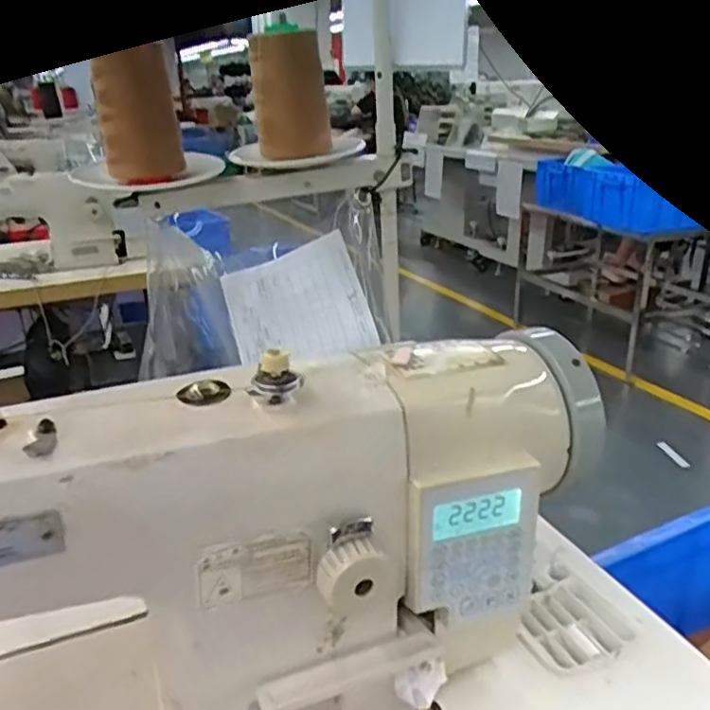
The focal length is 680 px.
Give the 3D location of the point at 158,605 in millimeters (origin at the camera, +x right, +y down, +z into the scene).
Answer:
(-103, 132, 356)

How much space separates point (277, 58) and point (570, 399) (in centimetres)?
35.5

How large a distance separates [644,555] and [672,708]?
0.895 ft

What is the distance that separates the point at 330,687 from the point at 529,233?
2.665 metres

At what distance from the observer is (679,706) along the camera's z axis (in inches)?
16.98

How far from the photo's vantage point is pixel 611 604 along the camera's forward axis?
519 mm

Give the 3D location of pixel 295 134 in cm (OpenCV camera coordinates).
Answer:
(-5.3, -19.7, 60.8)

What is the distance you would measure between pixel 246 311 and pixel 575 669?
44.2 centimetres

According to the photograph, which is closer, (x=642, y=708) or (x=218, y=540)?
(x=218, y=540)

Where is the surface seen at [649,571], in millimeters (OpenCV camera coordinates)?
(304, 223, 699)

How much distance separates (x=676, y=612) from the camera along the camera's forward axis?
753 millimetres

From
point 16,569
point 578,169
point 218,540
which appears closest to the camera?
point 16,569

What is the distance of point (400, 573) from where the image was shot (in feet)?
1.309

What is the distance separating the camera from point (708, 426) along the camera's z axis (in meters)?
2.108

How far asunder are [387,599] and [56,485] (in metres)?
0.201

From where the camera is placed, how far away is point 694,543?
714 mm

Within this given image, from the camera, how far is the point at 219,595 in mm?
365

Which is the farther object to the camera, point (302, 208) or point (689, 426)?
point (689, 426)

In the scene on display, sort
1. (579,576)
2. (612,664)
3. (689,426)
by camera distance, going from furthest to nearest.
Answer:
(689,426), (579,576), (612,664)

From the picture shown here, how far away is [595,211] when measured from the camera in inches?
94.55

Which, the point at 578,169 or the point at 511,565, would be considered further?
the point at 578,169

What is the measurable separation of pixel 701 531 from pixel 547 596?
287 mm

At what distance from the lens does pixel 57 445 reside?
12.94 inches
